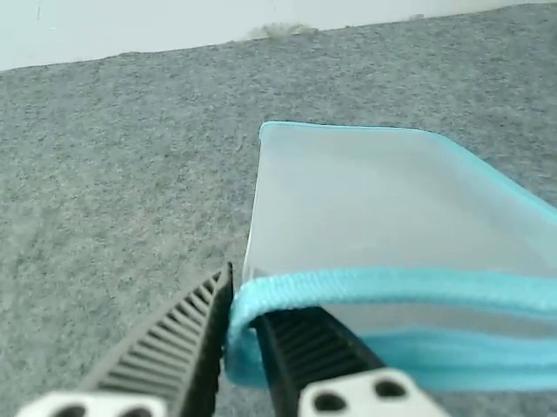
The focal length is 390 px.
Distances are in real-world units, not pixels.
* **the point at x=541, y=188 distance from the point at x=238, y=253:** 17.8 centimeters.
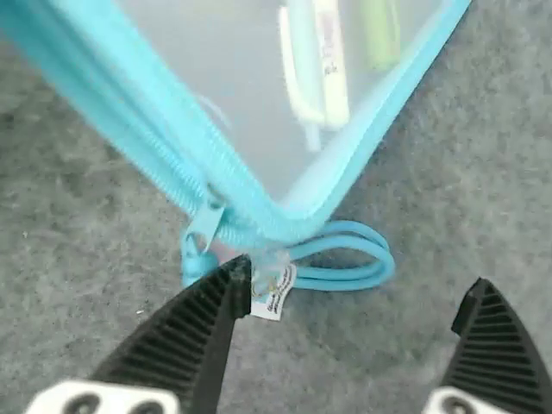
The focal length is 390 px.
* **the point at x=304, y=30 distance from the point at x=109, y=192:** 12.8 centimeters.
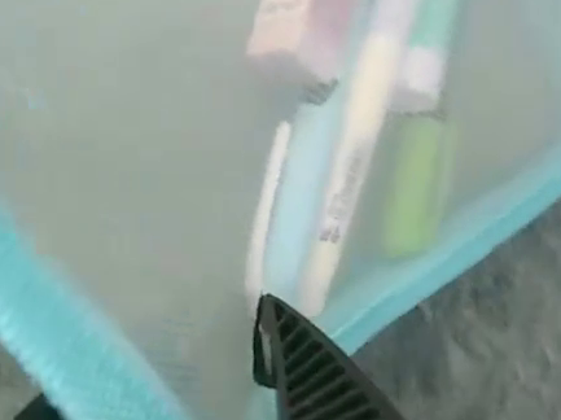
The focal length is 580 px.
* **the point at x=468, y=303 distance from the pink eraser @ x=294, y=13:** 10.8 centimeters.
